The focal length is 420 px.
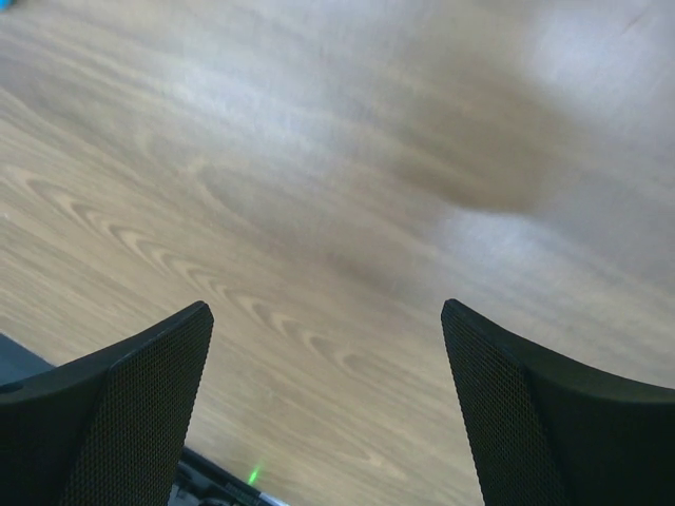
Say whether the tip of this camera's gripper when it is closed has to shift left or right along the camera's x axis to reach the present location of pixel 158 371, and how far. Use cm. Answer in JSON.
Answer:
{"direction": "left", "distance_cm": 4.2}

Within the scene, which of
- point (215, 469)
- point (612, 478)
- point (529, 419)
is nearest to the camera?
point (612, 478)

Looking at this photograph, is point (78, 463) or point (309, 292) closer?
point (78, 463)

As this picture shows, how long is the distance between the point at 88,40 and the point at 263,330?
184mm

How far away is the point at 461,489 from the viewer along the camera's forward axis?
27.5cm

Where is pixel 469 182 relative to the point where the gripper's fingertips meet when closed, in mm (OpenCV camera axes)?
(62, -51, 33)

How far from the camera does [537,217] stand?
0.179 m

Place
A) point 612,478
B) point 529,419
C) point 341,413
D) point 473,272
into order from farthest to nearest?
1. point 341,413
2. point 473,272
3. point 529,419
4. point 612,478

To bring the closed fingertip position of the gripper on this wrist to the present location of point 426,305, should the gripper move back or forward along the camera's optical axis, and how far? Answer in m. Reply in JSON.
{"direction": "forward", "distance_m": 0.069}

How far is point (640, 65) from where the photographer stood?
0.144 m

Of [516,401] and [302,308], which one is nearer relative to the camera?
[516,401]

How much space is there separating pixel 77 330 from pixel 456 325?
32.2 centimetres

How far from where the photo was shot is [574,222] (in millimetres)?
176

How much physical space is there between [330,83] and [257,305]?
137 millimetres

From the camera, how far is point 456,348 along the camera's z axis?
0.438 feet

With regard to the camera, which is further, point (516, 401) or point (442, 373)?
point (442, 373)

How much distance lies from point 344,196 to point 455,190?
2.07 inches

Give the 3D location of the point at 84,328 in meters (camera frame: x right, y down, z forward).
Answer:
(-0.202, 0.057, 0.328)

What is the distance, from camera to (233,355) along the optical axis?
0.936 feet

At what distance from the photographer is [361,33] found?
16.8 cm

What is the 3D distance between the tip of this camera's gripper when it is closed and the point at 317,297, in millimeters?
89

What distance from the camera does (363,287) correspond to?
0.225 m

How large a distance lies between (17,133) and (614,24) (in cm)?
31.4

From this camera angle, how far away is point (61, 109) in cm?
23.4

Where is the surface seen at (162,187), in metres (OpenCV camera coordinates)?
(-0.101, -0.039, 0.237)

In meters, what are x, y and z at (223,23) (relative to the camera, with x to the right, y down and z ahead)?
(-0.052, -0.103, 0.184)

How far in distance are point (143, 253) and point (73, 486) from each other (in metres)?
0.212
